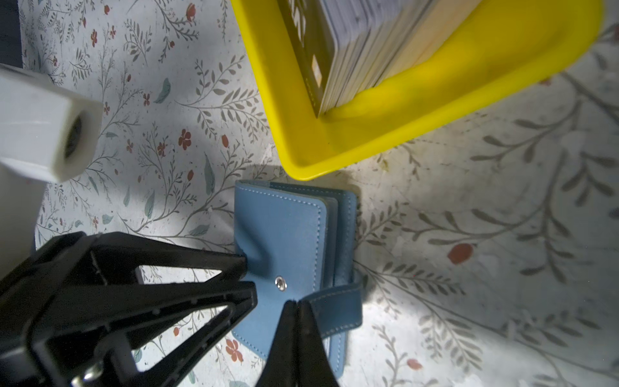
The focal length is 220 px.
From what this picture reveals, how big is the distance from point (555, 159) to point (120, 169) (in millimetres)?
341

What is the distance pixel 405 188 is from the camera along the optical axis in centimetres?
10.8

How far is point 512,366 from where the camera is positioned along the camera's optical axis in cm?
9.4

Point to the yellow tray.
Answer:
(368,140)

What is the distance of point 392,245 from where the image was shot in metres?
0.113

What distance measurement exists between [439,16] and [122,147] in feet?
0.963

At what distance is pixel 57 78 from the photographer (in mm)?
312

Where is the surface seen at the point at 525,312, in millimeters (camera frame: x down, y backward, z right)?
(48, -90, 94)

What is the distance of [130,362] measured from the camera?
3.39 inches

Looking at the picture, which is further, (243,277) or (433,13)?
(243,277)

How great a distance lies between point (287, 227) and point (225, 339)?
0.130 metres

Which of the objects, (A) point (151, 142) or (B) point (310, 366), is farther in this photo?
(A) point (151, 142)

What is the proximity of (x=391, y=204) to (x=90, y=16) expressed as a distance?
1.245ft

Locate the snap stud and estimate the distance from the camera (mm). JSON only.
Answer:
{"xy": [280, 283], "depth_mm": 123}

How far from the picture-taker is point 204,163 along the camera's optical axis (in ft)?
0.580

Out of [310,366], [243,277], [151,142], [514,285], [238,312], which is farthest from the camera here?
[151,142]

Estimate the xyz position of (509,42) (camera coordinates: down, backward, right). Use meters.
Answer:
(-0.055, -0.086, 0.084)

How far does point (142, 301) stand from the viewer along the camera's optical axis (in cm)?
9.0

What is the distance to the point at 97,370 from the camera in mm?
76
